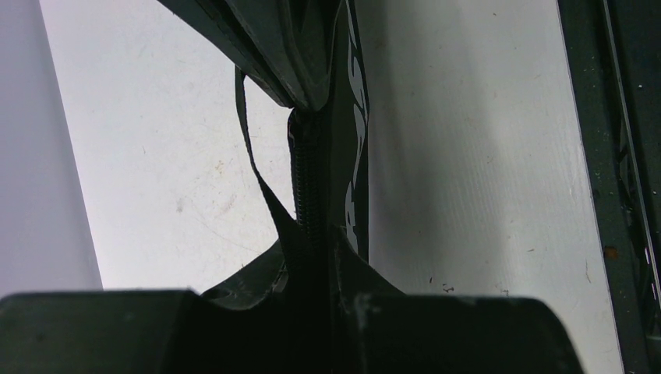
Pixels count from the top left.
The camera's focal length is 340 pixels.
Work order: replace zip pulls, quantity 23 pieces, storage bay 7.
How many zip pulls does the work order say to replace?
The work order says to replace 23 pieces.

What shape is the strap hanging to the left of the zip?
It is a long, thin, flat strip with a slight curve.

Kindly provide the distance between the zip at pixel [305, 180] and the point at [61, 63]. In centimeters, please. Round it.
66 cm

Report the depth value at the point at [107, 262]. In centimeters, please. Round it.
57 cm

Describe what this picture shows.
A close view looks past the dark jaws of a gripper at a black item with a zip and a thin strap, against a pale, slightly marked surface.

